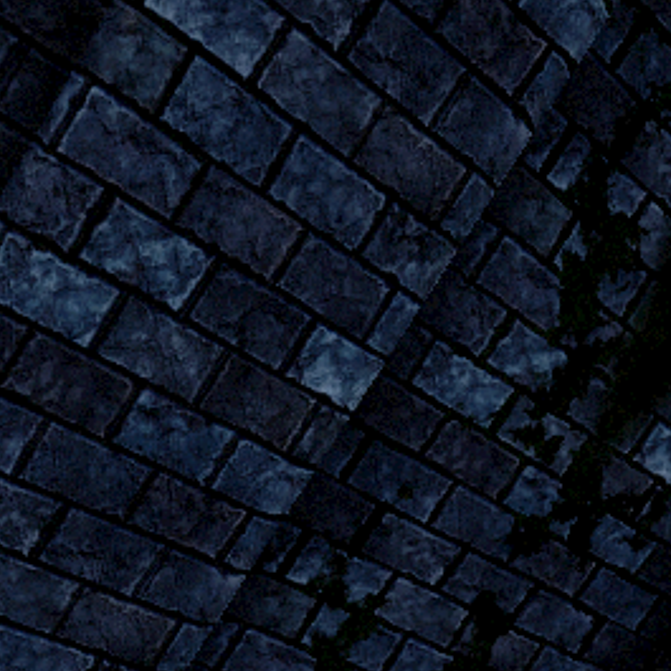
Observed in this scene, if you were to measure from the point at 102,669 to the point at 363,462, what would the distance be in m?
0.99

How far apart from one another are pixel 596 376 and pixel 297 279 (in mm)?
1254

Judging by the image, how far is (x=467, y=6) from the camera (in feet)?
6.87

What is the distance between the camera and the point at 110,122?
1.94m

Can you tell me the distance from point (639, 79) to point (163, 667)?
230 centimetres

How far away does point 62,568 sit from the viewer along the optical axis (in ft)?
7.04

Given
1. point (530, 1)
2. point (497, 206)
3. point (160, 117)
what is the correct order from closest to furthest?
point (160, 117)
point (530, 1)
point (497, 206)

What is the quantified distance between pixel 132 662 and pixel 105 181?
1316 mm

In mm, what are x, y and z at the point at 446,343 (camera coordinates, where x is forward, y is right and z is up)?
(2620, 368, -36)

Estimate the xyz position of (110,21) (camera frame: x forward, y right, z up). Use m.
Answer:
(1.92, -0.49, 0.68)

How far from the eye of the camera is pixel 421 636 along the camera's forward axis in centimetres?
287

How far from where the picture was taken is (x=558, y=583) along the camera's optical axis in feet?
9.81

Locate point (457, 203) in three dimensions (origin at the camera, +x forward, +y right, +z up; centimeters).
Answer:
(221, 33, 34)

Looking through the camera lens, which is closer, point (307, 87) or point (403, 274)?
point (307, 87)

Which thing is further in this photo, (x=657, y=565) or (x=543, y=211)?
(x=657, y=565)

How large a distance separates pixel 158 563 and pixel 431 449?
98 centimetres

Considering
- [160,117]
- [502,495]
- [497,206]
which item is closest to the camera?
[160,117]

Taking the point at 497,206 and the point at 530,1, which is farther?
the point at 497,206

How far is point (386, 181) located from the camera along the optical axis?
214 cm

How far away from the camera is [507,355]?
8.83 feet

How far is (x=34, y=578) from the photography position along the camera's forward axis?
2.13 meters

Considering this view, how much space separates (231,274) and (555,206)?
1131 mm

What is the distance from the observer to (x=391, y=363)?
8.47ft
